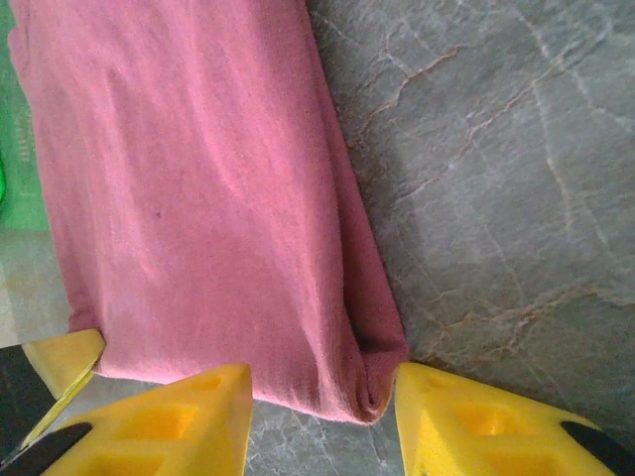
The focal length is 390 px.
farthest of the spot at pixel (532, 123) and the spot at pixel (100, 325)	The spot at pixel (100, 325)
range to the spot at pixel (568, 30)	2.4 inches
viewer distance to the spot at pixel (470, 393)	2.9 inches
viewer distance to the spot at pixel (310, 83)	3.7 inches
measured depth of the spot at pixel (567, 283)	2.6 inches
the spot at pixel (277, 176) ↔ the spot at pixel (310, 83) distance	1.0 inches
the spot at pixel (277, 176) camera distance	4.1 inches
